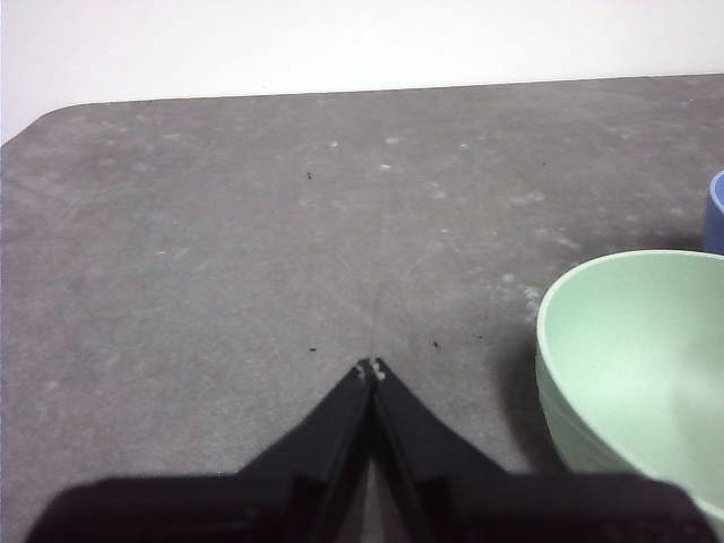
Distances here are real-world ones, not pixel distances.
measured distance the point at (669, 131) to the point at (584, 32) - 23.4 cm
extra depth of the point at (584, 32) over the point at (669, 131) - 14.4 cm
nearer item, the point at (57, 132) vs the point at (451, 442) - The point at (451, 442)
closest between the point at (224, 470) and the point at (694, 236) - The point at (224, 470)
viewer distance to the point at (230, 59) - 71.2 cm
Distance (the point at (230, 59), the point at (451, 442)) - 73.2 cm
